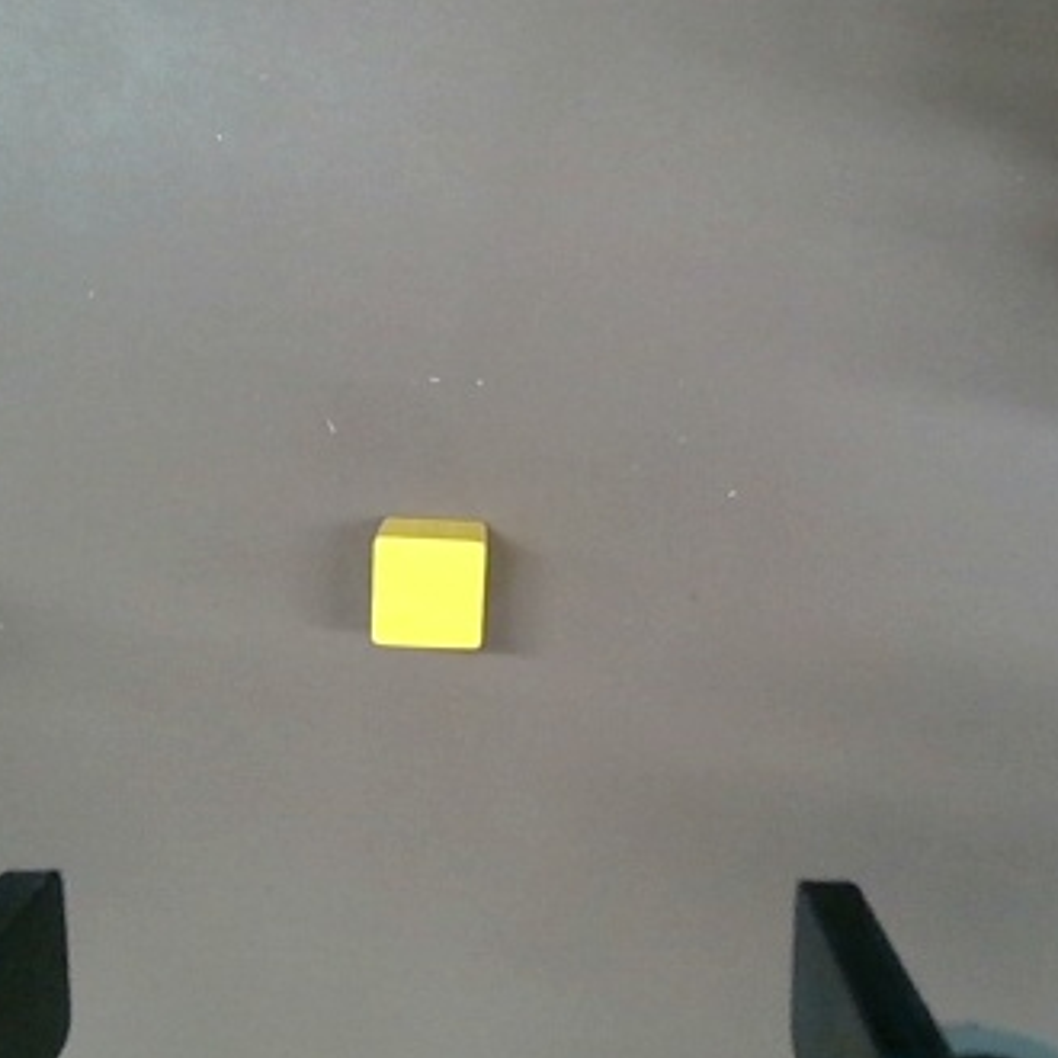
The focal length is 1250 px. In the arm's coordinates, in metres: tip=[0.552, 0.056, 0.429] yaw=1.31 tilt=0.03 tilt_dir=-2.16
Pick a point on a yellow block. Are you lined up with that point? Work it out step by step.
Yellow block: pixel (428, 559)
Spot straight below the gripper: (522, 489)
Offset right in the picture ≈ -0.041 m
Offset up in the picture ≈ -0.025 m
Picture right, in the arm's axes = (cos(yaw), sin(yaw)) = (cos(1.31), sin(1.31)) = (0.258, 0.966)
Picture up, in the arm's axes = (-sin(yaw), cos(yaw)) = (-0.966, 0.258)
Move = offset right × picture right + offset up × picture up = -0.041 × (0.258, 0.966) + (-0.025) × (-0.966, 0.258) = (0.014, -0.046) m
New position = tip + move = (0.552, 0.056) + (0.014, -0.046) = (0.566, 0.010) m
Length of the move = √(0.014² + (-0.046)²) = 0.048 m
Lined up (within 0.02 m)? 0.048 ≥ 0.02, so no
